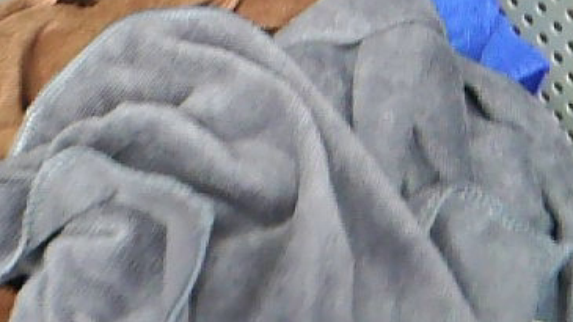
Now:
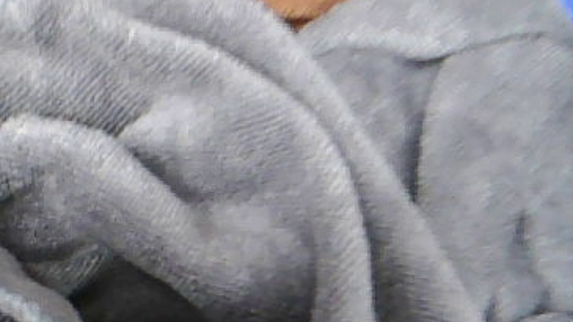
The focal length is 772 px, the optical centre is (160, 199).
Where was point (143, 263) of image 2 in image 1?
[202, 176]
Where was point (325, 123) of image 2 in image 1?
[295, 87]
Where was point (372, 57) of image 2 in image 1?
[319, 46]
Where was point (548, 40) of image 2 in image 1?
[418, 24]
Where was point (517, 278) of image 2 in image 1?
[416, 166]
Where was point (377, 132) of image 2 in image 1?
[326, 90]
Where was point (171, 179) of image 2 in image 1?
[213, 129]
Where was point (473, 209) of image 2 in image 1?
[386, 129]
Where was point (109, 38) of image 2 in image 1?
[168, 53]
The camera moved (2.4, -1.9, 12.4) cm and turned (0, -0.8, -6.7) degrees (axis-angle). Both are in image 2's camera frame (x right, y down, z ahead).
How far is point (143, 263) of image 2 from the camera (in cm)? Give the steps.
Match in image 1: (202, 176)
Lens distortion: small
With the camera's turn undone = (202, 176) rotated by (0, 0.8, 6.7) degrees = (215, 182)
Disparity in y = 182 - 263 = -81 px
Pixels from centre = 182 - 199 = -17 px
Depth = (focal length * move down - pixels from centre * move ahead) / disparity = (772 * (-1.9) - (-17) * 12.4) / (-81) = (-1466.8 - (-210.8)) / (-81) = -1256 / (-81) = 15.5 cm
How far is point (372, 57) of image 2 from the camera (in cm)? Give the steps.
Match in image 1: (319, 46)
Lens distortion: small
With the camera's turn undone = (319, 46) rotated by (0, 0.8, 6.7) degrees = (347, 66)
Disparity in x = 347 - 372 = -25 px
Pixels from centre = 347 - 160 = 187 px
Depth = (focal length * move right - pixels from centre * move ahead) / disparity = (772 * 2.4 - 187 * 12.4) / (-25) = (1852.8 - 2318.8) / (-25) = -466 / (-25) = 18.6 cm
